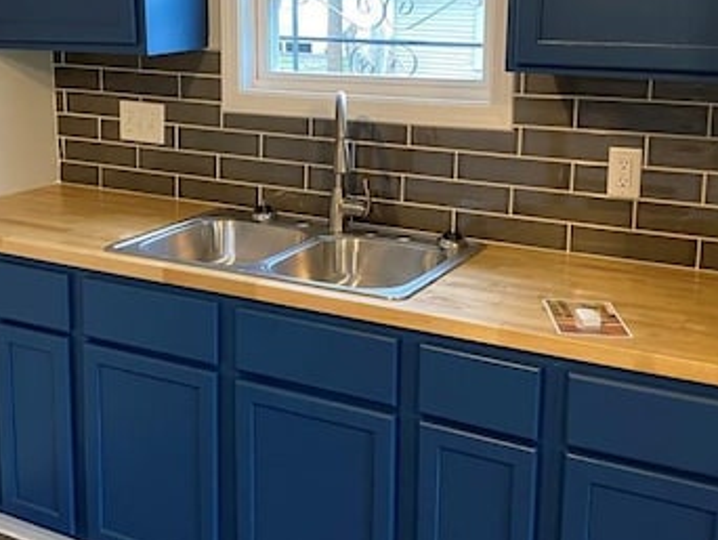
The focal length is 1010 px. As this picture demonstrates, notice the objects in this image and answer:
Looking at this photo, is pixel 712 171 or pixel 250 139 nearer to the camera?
pixel 712 171

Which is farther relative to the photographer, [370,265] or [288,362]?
[370,265]

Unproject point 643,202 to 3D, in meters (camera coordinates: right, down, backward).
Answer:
(0.65, -0.16, -2.37)

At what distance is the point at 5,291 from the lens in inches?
99.4

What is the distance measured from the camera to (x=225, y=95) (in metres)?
2.79

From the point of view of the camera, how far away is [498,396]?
6.47ft

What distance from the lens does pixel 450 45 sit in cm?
256

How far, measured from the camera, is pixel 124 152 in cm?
300

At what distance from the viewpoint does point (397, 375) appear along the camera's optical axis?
2.07 metres

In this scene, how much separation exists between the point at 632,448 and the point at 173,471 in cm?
108

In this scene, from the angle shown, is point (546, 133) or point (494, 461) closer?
point (494, 461)

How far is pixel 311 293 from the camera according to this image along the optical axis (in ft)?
6.93

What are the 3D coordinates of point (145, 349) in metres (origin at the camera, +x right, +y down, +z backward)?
(-0.50, 0.18, -2.36)

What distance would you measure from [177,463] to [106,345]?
1.06 ft

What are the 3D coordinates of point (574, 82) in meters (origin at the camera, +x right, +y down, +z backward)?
(0.50, -0.44, -2.37)

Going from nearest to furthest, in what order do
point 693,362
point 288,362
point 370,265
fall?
point 693,362 < point 288,362 < point 370,265

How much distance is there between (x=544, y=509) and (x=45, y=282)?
1.28 metres

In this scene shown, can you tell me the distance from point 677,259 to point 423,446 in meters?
0.76

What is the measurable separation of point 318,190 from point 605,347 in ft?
3.58

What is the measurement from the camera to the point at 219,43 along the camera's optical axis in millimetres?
2762

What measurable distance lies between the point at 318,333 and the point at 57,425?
83 cm

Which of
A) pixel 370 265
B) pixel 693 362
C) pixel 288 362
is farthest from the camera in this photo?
pixel 370 265

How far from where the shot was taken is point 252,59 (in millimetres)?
2769
